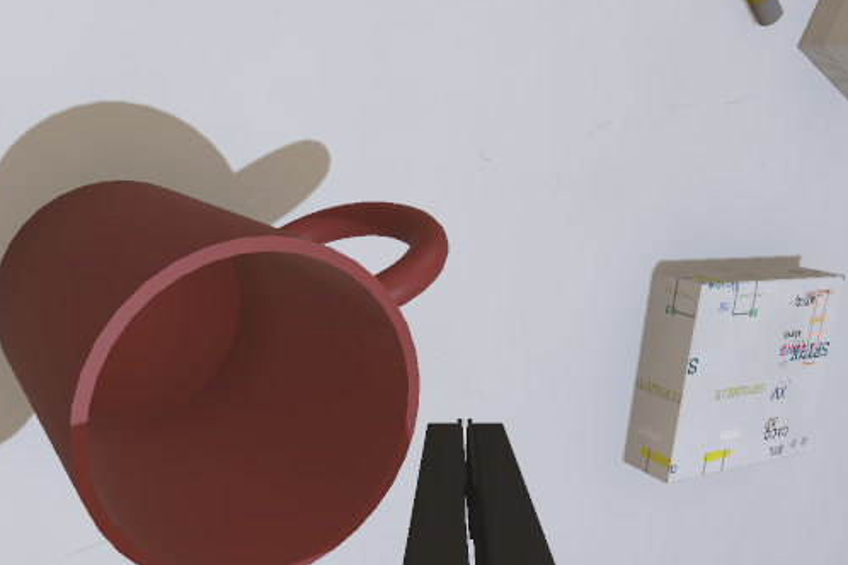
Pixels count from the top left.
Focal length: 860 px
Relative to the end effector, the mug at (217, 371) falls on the left.
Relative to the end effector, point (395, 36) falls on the left.
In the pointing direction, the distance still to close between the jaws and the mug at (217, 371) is 10 cm.
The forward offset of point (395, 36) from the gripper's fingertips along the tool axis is 18 cm.
